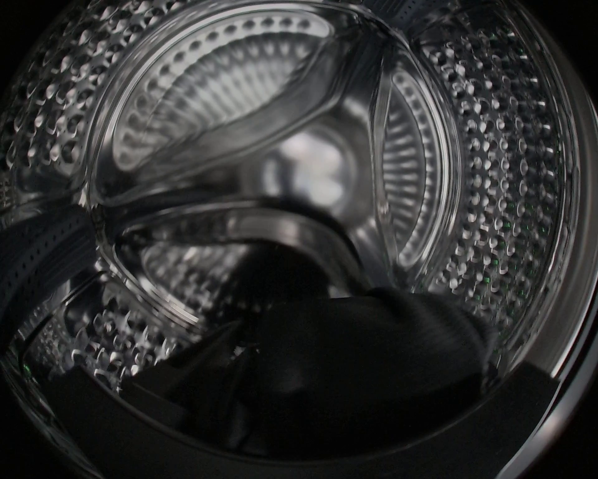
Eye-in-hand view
distance camera to pixel 171,164	0.105 meters
nearer item, pixel 407,281 vs pixel 163,246	pixel 163,246
farther object (pixel 159,199 | pixel 409,266)	pixel 409,266
camera depth of pixel 154,218	0.120 meters
